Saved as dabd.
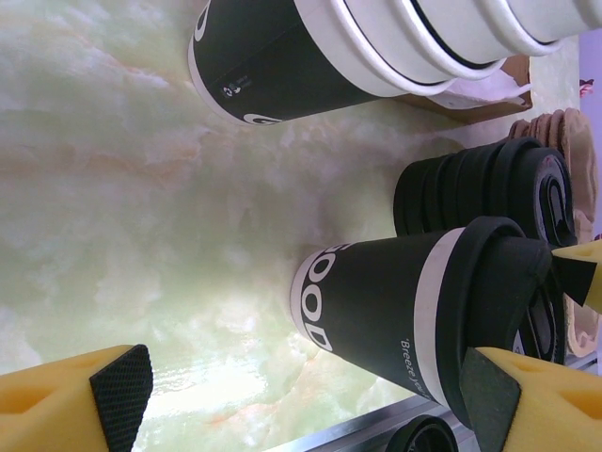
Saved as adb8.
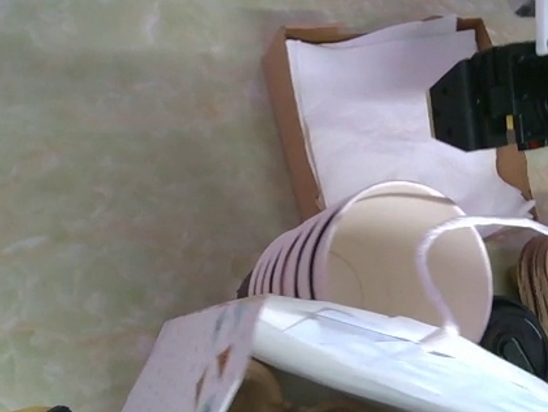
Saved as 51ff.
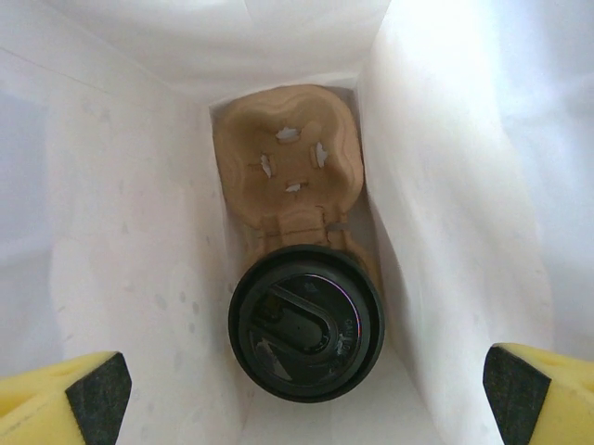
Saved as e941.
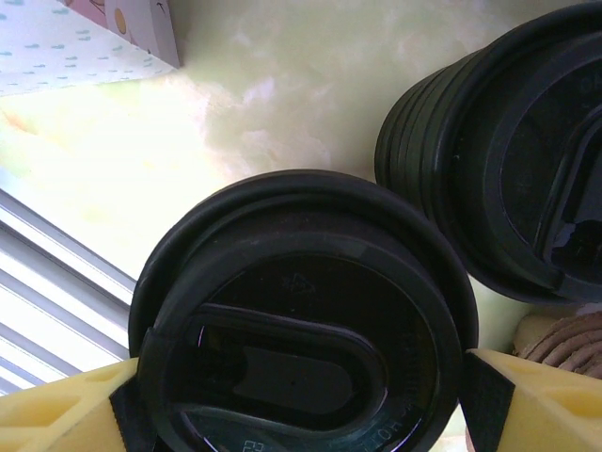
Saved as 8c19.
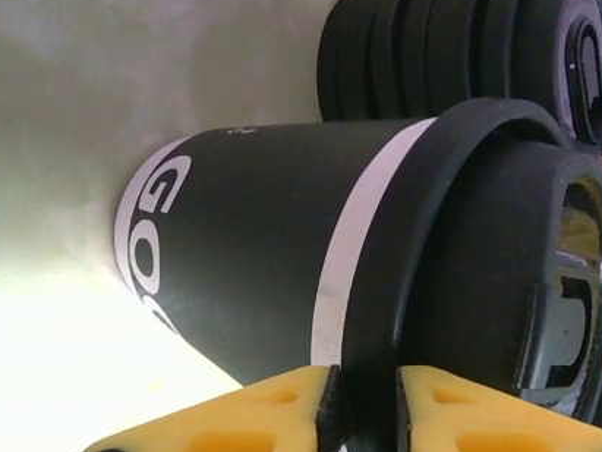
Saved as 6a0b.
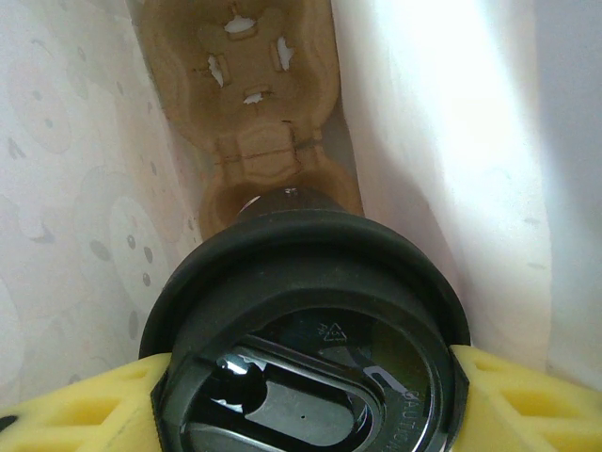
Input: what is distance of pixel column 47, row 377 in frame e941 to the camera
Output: Pixel column 47, row 377 in frame e941 lies at roughly 217mm from the camera.
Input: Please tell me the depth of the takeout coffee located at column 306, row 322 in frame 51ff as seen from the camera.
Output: The distance between the lens and the takeout coffee located at column 306, row 322 in frame 51ff is 193mm.
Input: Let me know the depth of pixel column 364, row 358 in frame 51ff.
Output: The camera depth at pixel column 364, row 358 in frame 51ff is 198mm.
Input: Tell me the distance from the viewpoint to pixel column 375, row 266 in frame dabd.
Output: The camera is separated from pixel column 375, row 266 in frame dabd by 173mm.
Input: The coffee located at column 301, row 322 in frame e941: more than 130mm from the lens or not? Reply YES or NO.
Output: NO
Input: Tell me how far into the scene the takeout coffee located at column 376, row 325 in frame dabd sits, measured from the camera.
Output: From where the picture was taken, the takeout coffee located at column 376, row 325 in frame dabd is about 161mm away.
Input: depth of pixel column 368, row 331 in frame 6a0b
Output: In camera coordinates, pixel column 368, row 331 in frame 6a0b has a depth of 78mm.
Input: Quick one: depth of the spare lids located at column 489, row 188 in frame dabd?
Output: The camera's distance to the spare lids located at column 489, row 188 in frame dabd comes out to 235mm.
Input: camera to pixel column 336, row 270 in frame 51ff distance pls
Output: Looking through the camera, pixel column 336, row 270 in frame 51ff is about 196mm away.
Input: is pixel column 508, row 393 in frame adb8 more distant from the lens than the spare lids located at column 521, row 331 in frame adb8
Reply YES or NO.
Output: NO
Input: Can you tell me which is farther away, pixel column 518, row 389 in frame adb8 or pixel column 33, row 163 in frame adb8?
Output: Of pixel column 518, row 389 in frame adb8 and pixel column 33, row 163 in frame adb8, the one farther from the camera is pixel column 33, row 163 in frame adb8.
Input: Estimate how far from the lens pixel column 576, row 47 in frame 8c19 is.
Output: The camera's distance to pixel column 576, row 47 in frame 8c19 comes out to 189mm.
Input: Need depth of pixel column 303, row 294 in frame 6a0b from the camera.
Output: The distance from the camera to pixel column 303, row 294 in frame 6a0b is 71mm.
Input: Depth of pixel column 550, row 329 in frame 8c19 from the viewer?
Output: Pixel column 550, row 329 in frame 8c19 is at a depth of 92mm.
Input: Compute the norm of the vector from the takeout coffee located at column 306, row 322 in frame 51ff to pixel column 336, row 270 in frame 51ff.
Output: From the takeout coffee located at column 306, row 322 in frame 51ff to pixel column 336, row 270 in frame 51ff it is 32mm.
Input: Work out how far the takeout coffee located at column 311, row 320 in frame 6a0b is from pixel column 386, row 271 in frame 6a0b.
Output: A string stretched from the takeout coffee located at column 311, row 320 in frame 6a0b to pixel column 386, row 271 in frame 6a0b would measure 21mm.
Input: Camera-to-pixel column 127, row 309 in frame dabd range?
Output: Pixel column 127, row 309 in frame dabd lies at roughly 165mm from the camera.
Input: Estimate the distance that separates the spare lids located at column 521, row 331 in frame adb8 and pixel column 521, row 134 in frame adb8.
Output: The spare lids located at column 521, row 331 in frame adb8 and pixel column 521, row 134 in frame adb8 are 150mm apart.
